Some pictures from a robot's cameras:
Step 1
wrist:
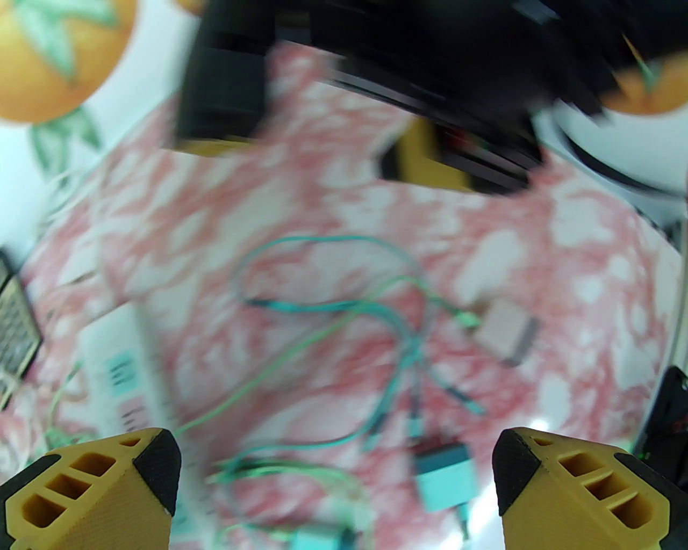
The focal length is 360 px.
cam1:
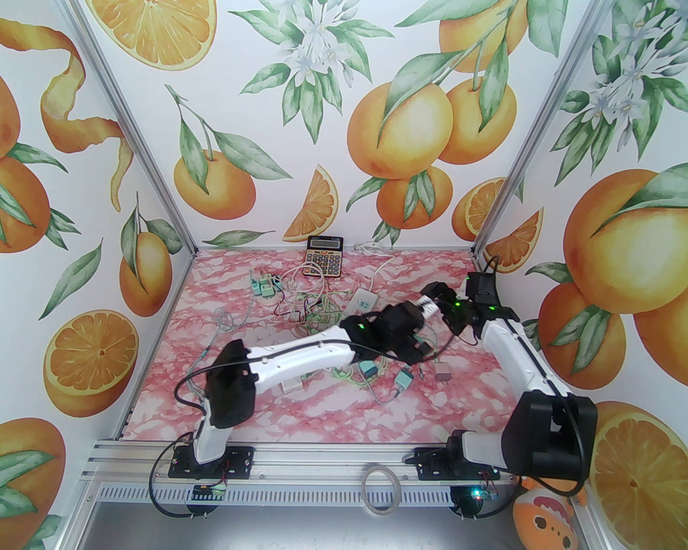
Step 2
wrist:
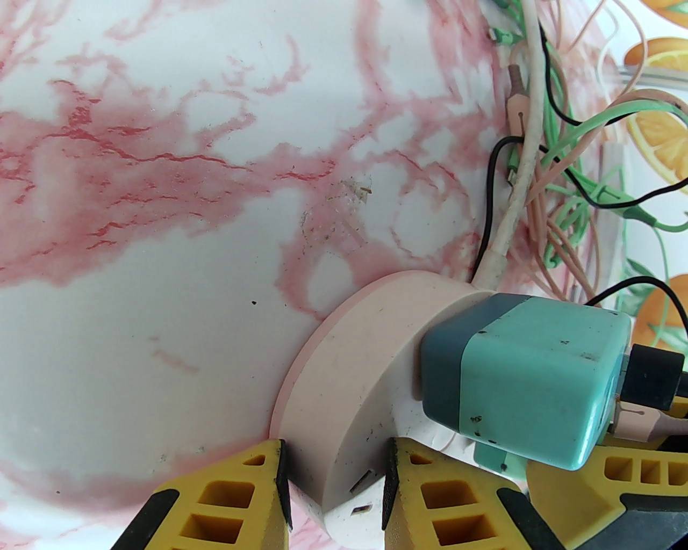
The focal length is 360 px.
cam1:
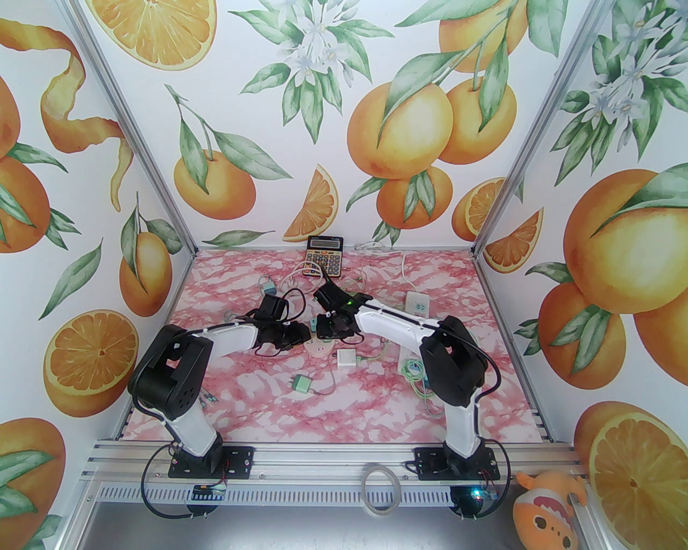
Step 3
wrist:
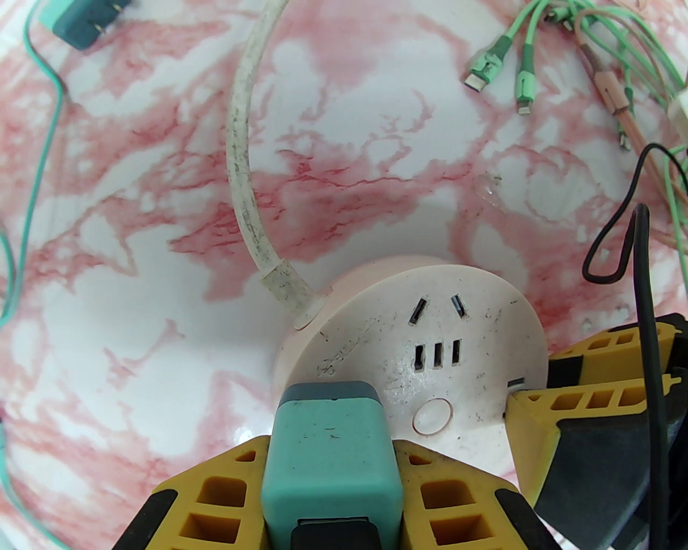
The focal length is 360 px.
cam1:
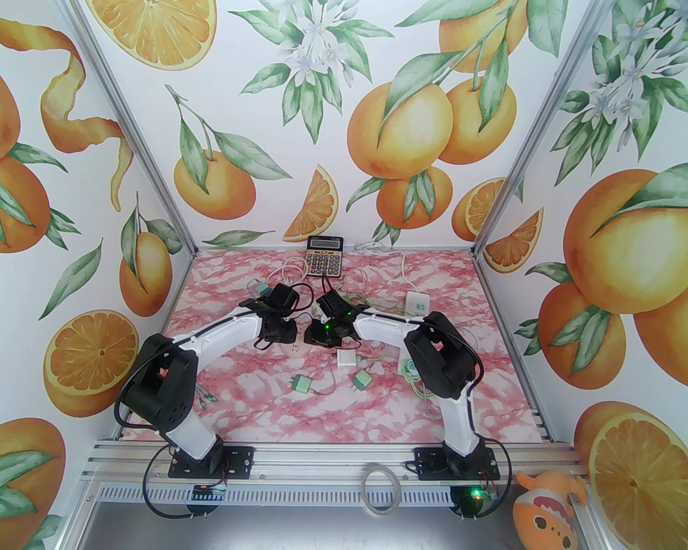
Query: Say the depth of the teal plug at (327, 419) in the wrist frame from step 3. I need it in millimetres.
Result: 76 mm
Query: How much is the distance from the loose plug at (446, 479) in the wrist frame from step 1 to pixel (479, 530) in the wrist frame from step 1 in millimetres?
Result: 71 mm
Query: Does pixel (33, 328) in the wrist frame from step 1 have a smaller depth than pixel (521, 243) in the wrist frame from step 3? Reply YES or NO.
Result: NO
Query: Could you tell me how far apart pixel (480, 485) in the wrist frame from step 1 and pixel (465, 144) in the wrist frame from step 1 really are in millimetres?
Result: 245 mm
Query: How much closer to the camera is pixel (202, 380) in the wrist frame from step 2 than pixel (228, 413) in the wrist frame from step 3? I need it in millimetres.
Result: 59 mm
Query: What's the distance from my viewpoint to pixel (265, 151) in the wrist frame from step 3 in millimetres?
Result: 131 mm
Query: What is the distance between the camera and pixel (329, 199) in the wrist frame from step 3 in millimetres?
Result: 134 mm
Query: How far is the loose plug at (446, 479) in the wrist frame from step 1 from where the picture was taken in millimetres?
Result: 209 mm
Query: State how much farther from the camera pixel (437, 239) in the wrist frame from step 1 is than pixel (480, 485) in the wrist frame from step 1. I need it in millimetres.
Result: 81 mm
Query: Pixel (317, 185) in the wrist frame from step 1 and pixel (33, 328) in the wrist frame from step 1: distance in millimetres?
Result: 369 mm
